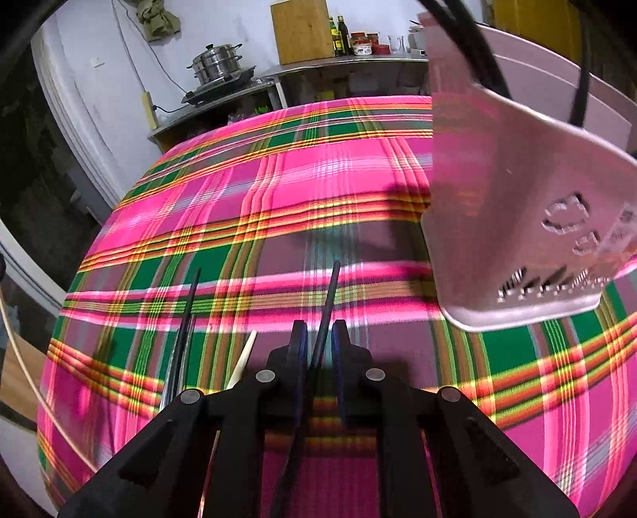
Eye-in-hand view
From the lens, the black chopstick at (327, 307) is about 5.4 inches away.
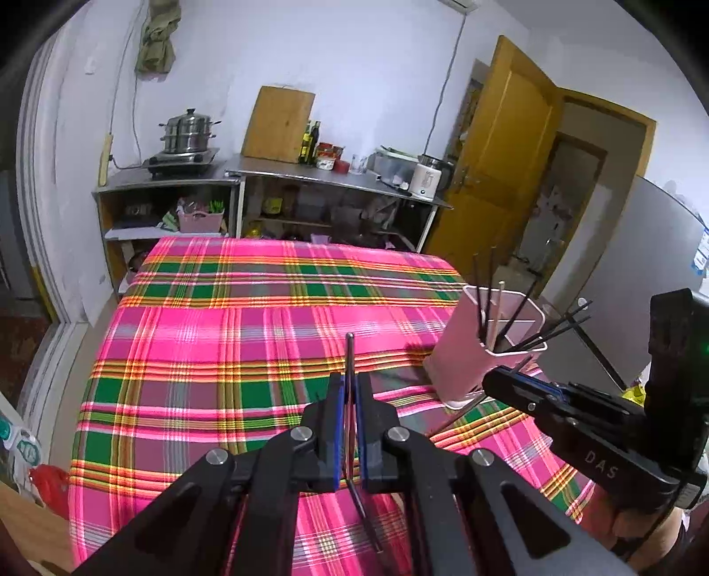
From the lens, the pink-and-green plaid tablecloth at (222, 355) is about 12.5 inches away.
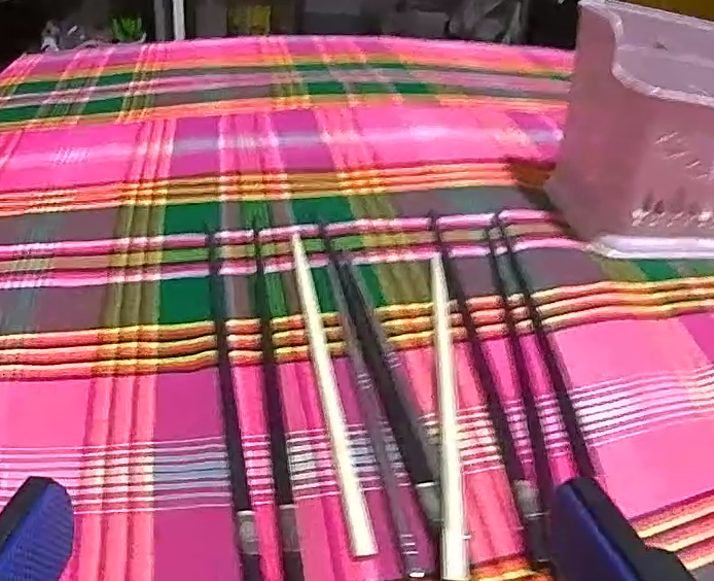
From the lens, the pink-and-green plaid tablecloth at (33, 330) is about 11.2 inches away.
